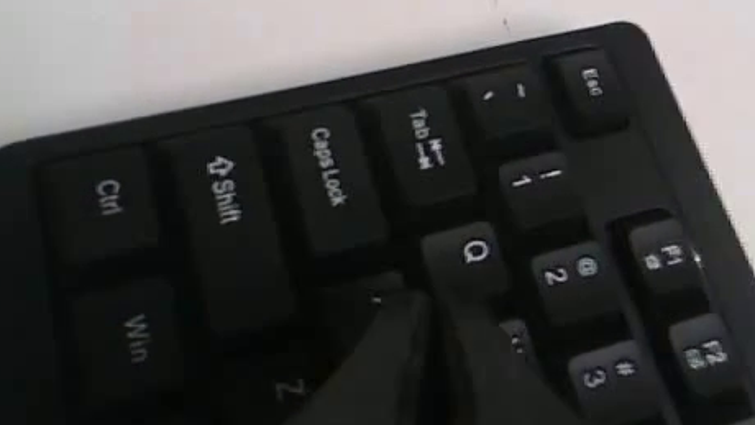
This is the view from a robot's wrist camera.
Right now, the keyboard at column 225, row 214 is 0.048 meters from the gripper tips.
